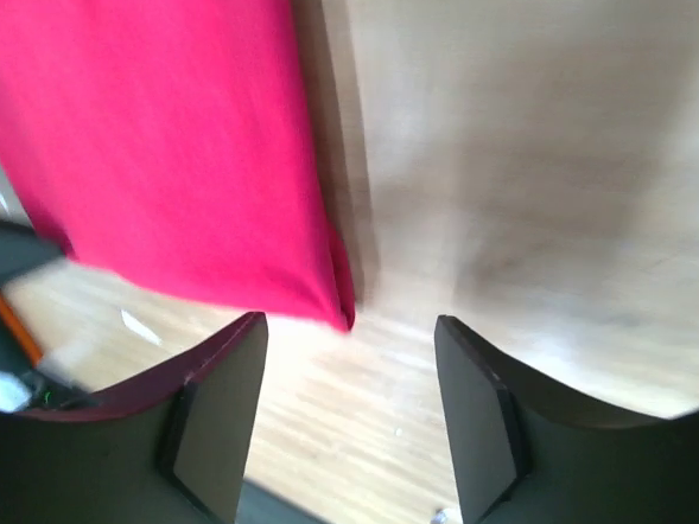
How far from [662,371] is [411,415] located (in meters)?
0.106

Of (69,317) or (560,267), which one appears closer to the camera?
(560,267)

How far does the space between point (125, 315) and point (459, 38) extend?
0.286 metres

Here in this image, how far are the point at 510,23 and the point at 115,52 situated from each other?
0.423 ft

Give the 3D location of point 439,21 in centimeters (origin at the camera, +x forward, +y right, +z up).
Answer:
(11.4, 2.2, 5.9)

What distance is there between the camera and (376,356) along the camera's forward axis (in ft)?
0.649

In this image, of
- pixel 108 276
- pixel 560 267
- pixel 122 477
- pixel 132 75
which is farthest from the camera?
pixel 108 276

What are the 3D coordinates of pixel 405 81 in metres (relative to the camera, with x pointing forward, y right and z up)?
(0.127, 0.015, 0.049)

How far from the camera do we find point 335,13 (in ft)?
0.415

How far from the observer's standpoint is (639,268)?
121 millimetres

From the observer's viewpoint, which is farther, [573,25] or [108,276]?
[108,276]

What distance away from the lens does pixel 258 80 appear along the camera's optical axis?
0.131 meters

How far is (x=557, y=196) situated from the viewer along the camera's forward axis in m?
0.122

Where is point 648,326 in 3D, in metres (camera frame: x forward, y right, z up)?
(0.128, 0.084, -0.018)

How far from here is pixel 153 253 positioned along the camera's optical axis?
0.211 metres

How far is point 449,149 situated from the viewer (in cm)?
13.1

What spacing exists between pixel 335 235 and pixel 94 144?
0.112 meters

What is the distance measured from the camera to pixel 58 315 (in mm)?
390

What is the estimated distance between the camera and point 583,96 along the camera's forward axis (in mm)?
106

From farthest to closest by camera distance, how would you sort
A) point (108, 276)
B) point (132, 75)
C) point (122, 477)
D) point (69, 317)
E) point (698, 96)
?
point (69, 317)
point (108, 276)
point (132, 75)
point (698, 96)
point (122, 477)

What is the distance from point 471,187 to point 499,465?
7.8 cm

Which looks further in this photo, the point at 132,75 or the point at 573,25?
the point at 132,75

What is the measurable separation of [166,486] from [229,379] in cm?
3.5
